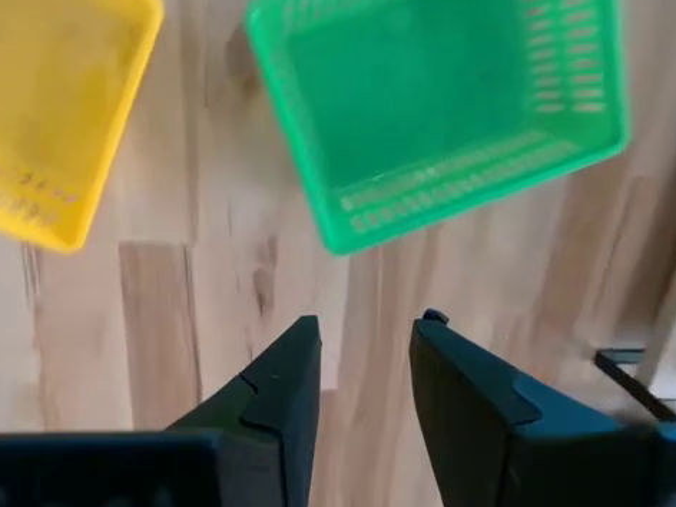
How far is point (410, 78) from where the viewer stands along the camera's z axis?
248 mm

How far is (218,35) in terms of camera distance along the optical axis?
22.6 centimetres

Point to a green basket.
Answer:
(443,102)

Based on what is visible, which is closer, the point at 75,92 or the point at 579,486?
the point at 579,486

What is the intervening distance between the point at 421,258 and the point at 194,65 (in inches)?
6.60

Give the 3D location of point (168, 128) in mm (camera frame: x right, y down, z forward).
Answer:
(-88, -65, 236)

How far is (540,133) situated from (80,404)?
31.5 cm

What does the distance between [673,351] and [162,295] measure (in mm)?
310

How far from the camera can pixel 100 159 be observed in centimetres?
18.5

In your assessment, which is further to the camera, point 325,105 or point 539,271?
point 539,271

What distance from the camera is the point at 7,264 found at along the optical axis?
0.803 ft

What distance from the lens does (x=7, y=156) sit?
0.223 meters

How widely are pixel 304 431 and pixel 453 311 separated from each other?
24.6 centimetres

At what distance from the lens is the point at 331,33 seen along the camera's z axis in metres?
0.234

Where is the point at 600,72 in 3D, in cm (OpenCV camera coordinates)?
(12.0, -8.3, 21.6)

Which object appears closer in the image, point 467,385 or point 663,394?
point 467,385

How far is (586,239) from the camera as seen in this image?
1.002 feet

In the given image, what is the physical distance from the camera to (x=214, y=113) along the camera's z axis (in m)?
0.238
